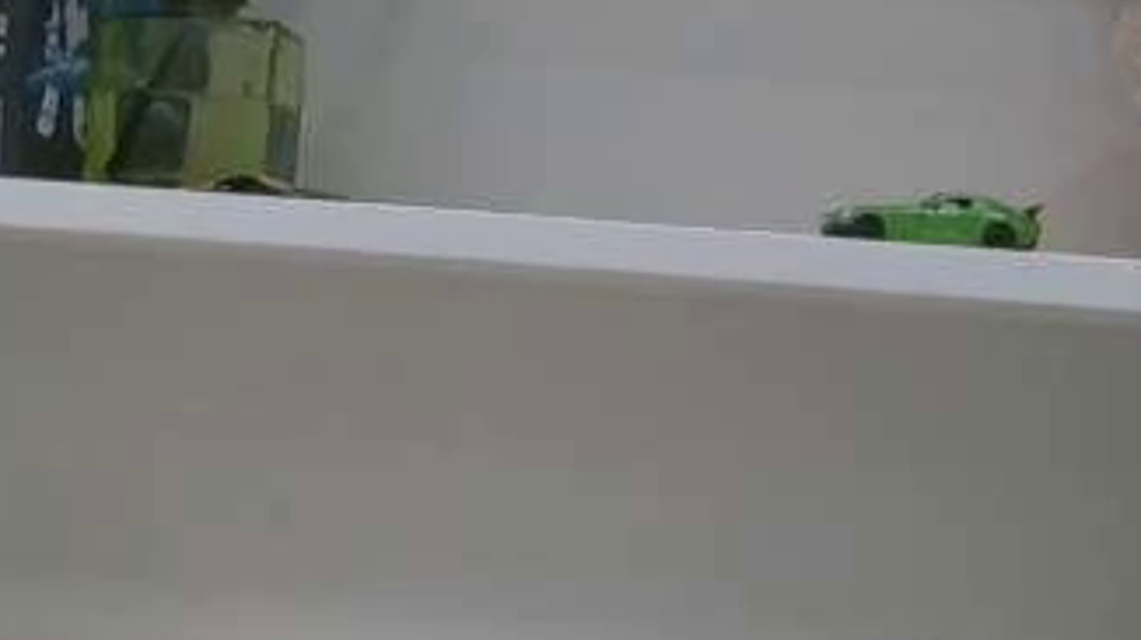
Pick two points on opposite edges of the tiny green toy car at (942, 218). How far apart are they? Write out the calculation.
True size ≈ 7.9 cm
Opposite edges: (832, 212), (1041, 224)
Size in the image = √((1041 - 832)² + (224 - 212)²) = 209 px
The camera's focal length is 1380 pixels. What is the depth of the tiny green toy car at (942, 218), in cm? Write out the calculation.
Depth = focal length · true size / size in the image = 1380 · 7.9 / 209 = 52.2 cm
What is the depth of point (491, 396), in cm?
74.2
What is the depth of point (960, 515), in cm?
71.9
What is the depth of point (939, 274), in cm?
48.7
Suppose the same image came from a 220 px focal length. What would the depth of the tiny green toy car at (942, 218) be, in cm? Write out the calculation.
Depth = focal length · true size / size in the image = 220 · 7.9 / 209 = 8.3 cm
